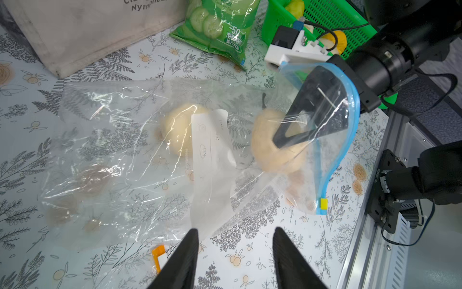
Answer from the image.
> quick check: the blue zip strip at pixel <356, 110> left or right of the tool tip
right
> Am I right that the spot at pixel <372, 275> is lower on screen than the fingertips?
yes
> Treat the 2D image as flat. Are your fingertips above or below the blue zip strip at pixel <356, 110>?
below
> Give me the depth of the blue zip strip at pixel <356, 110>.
0.147 meters
